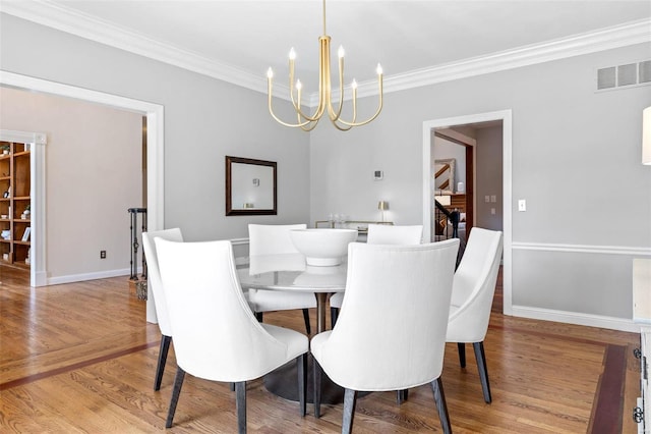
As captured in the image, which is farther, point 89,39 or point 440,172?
point 440,172

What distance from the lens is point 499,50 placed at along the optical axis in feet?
13.0

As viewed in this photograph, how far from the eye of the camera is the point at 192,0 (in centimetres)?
299

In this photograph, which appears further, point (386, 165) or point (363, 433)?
point (386, 165)

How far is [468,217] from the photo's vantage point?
7.84 metres

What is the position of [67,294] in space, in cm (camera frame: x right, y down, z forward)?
(-308, 93, 508)

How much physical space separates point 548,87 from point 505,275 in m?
1.80

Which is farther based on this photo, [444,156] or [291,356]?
[444,156]

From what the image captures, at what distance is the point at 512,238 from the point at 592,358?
1.38 meters

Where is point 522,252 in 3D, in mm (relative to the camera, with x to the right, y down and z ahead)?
(1874, 334, 4047)

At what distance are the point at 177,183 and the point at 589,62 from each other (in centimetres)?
385

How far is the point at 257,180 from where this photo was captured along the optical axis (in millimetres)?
4824

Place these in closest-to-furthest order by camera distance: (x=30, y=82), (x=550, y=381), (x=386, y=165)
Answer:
(x=550, y=381)
(x=30, y=82)
(x=386, y=165)

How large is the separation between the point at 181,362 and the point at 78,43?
109 inches

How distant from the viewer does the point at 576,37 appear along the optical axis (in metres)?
3.65

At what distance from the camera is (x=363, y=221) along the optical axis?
5074mm

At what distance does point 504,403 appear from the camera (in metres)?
2.27

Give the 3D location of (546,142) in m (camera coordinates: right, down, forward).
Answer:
(2.03, -0.69, 3.90)

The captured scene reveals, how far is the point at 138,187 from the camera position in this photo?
6816 mm

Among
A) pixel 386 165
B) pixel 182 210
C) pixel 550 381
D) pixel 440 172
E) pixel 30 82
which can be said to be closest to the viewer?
pixel 550 381

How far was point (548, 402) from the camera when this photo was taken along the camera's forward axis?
2283 millimetres

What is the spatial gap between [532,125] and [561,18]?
0.96m

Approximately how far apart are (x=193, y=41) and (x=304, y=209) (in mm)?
2421
